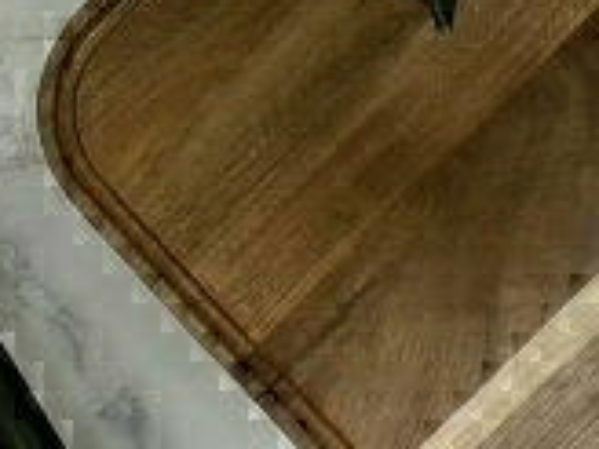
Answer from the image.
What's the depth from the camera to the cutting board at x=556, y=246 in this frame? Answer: 42.3 cm
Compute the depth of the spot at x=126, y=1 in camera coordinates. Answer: 48.2 cm
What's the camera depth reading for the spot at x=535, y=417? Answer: 41.9 cm
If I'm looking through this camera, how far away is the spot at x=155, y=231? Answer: 46.1 cm
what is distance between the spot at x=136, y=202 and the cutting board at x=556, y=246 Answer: 17.0 cm
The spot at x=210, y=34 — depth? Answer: 46.8 cm
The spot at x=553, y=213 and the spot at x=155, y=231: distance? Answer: 15.9 cm
